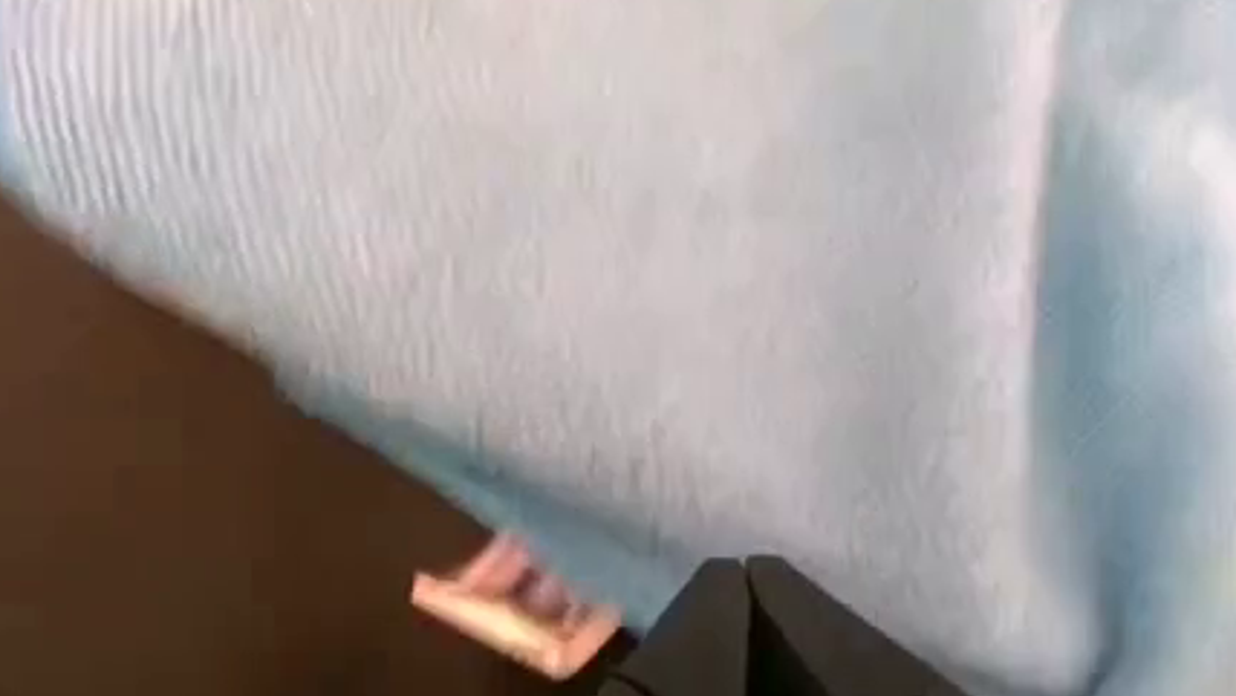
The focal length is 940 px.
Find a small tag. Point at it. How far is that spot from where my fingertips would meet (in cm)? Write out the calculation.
Where the fingertips would meet: at (739, 594), depth ≈ 10.9 cm
Small tag: at (515, 607), depth ≈ 13.2 cm
Forward = object depth - fingertip depth = 13.2 - 10.9 = 2.3 cm
Right of the fingertips ≈ -2.9 cm
Down from the fingertips ≈ 0.6 cm
Distance = sqrt(forward^2 + right^2 + down^2) = sqrt(2.3^2 + (-2.9)^2 + 0.6^2) = 3.7 cm
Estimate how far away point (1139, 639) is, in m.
0.129
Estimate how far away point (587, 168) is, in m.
0.134
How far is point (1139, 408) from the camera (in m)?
0.132
